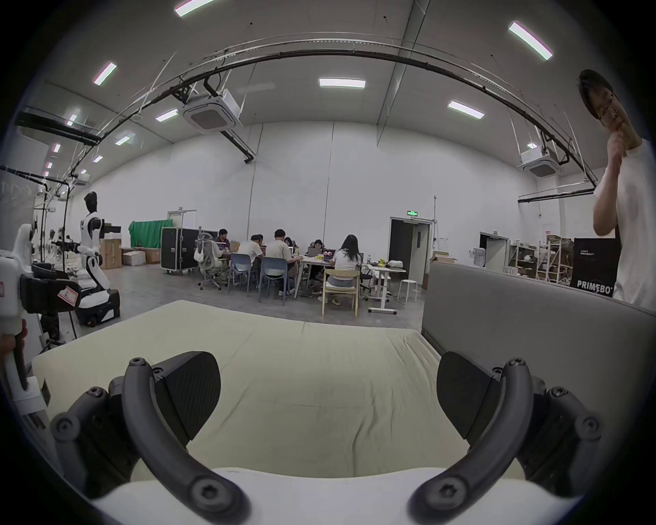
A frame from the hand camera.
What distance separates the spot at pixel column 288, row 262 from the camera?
About 3.24m

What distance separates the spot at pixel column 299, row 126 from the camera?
About 5.67m

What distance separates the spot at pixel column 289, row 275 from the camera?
About 3.49m

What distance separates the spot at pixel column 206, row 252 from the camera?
About 3.32m

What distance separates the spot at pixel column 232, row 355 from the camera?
About 0.79m

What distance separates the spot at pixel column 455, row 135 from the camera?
About 4.92m

